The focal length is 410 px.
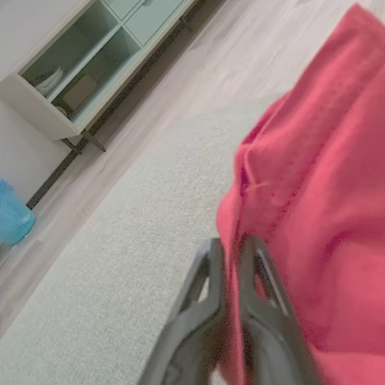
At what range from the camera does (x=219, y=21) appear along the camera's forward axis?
2.147 m

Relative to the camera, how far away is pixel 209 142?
0.411 meters

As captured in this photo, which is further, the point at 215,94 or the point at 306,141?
the point at 215,94

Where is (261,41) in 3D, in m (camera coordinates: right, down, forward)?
(0.265, -0.578, 1.576)

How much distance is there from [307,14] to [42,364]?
1.460 metres

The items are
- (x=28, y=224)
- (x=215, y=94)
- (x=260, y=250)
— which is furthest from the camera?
(x=28, y=224)

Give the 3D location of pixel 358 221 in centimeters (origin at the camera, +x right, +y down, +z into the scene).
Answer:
(4.4, 0.8, 10.3)

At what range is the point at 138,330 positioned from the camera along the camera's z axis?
0.270 m

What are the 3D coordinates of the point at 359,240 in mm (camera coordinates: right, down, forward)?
(45, 13, 105)

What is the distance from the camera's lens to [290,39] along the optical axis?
1.405 m

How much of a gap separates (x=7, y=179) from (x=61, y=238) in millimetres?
674

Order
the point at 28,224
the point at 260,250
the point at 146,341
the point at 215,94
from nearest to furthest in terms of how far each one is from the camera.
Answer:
the point at 260,250 < the point at 146,341 < the point at 215,94 < the point at 28,224

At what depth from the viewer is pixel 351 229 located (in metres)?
0.104

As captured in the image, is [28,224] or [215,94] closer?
[215,94]

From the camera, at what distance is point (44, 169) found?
85.43 inches

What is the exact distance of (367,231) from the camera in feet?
0.342

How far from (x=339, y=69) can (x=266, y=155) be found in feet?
0.102

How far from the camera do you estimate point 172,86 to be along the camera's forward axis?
195.7 cm

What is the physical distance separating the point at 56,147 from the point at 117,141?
0.424m

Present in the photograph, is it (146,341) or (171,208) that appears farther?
(171,208)

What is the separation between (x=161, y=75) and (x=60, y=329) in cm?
198.1

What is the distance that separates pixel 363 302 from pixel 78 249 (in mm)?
395

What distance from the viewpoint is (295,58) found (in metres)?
1.297
